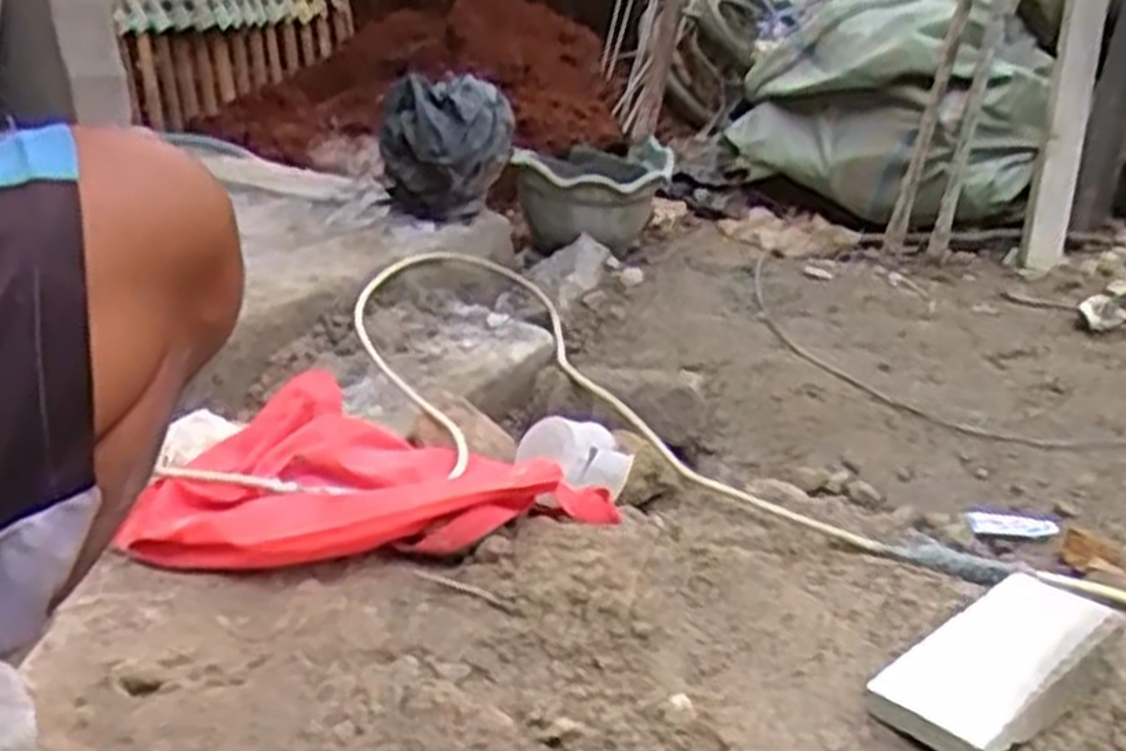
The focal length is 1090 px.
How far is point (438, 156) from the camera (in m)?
1.442
